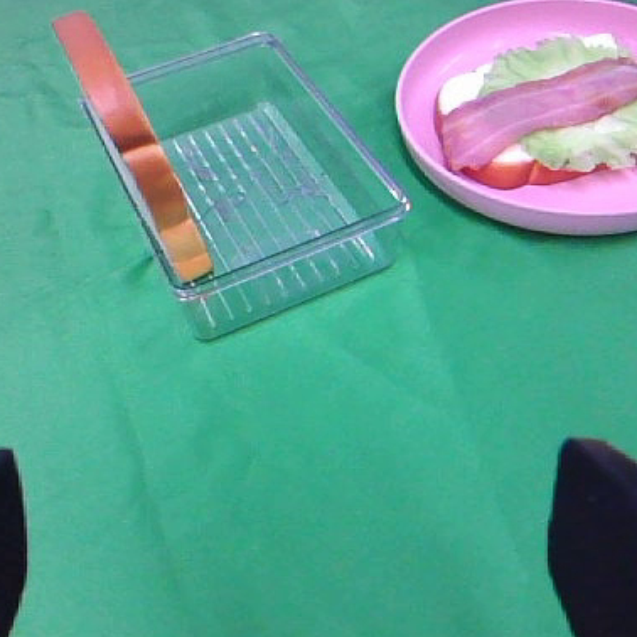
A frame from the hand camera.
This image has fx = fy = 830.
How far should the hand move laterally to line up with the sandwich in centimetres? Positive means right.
+16.9
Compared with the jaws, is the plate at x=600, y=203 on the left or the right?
right
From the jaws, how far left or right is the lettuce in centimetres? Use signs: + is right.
+20.9
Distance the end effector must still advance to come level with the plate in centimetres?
36.4
